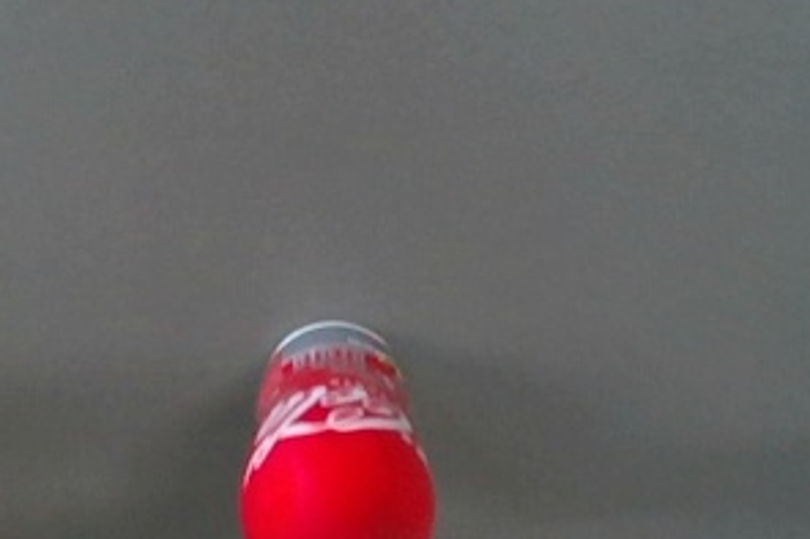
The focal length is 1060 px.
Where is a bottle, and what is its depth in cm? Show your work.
Location: (340, 485)
Endpoints: (242, 522), (430, 522)
Span in the image = 430 - 242 = 188 px
Actual span ≈ 4.2 cm
Depth = focal length × actual span / span in the image = 1060 × 4.2 / 188 = 23.7 cm
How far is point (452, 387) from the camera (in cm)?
36.8
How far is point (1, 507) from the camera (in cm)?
37.9
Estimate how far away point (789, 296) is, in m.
0.360
